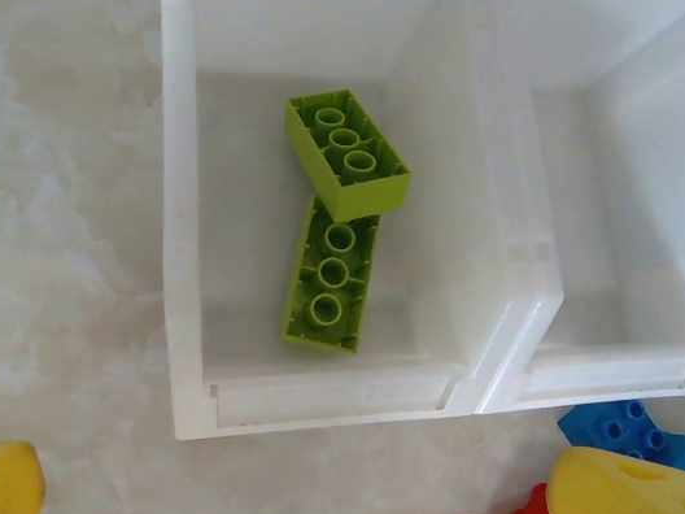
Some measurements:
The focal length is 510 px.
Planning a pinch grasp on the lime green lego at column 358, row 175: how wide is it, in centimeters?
about 3.6cm

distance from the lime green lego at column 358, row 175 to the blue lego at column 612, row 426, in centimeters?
about 16.6cm

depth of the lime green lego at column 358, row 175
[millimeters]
about 208mm

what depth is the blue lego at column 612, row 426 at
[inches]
about 9.2in

